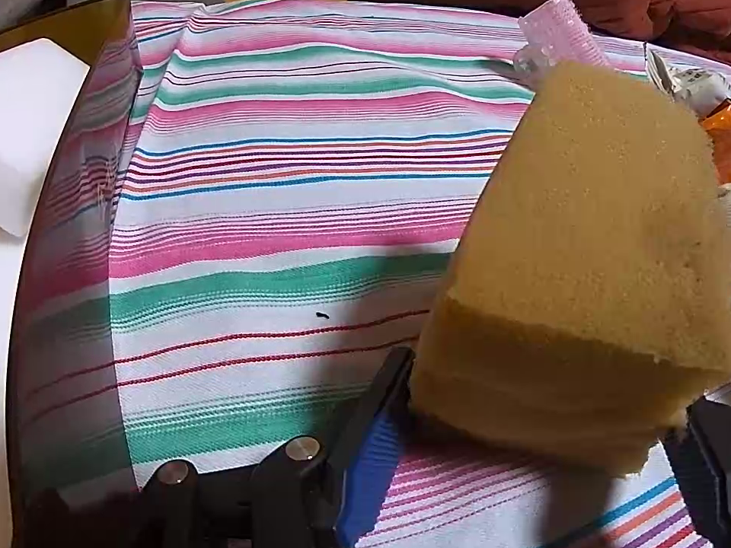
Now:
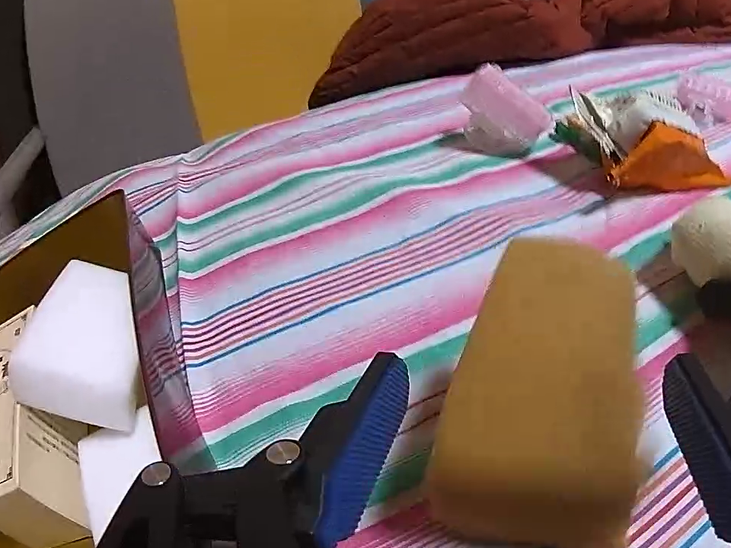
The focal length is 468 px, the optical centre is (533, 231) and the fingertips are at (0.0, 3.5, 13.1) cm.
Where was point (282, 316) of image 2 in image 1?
[257, 171]
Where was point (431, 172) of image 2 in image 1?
[469, 86]
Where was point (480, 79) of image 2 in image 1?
[549, 8]
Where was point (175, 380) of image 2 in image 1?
[101, 208]
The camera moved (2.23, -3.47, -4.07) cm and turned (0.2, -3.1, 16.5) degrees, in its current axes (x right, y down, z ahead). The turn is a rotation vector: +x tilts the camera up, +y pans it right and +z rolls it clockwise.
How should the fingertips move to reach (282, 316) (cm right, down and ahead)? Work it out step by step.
In image 1: (257, 171)
Lens distortion: too large to triangulate
Estimated depth ≈ 20.9 cm
Right of the camera ≈ -12.6 cm
Down from the camera ≈ 4.3 cm
From the fingertips = (right, down, depth) − fingertips = (-12.6, 4.3, 20.9) − (0.0, 3.5, 13.1) = (-12.6, 0.8, 7.8) cm
Between the fingers? no
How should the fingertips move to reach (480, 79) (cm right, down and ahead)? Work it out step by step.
In image 1: (549, 8)
Lens distortion: too large to triangulate
Estimated depth ≈ 31.7 cm
Right of the camera ≈ -3.8 cm
Down from the camera ≈ -10.8 cm
From the fingertips = (right, down, depth) − fingertips = (-3.8, -10.8, 31.7) − (0.0, 3.5, 13.1) = (-3.8, -14.3, 18.6) cm
Between the fingers? no
